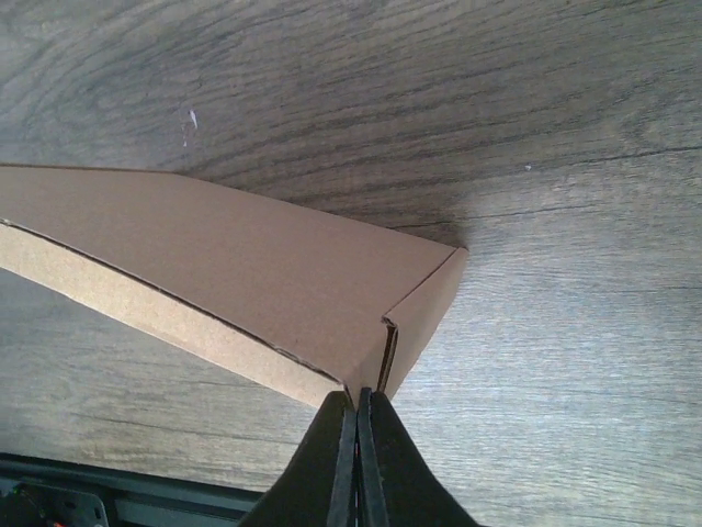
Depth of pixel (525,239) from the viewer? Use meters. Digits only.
0.211

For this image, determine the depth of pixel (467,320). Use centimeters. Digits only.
22.9

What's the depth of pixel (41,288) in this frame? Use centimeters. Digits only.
35.9

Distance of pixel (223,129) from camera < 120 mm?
nope

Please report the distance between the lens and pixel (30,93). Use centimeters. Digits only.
32.6

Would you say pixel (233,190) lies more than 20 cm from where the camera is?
yep

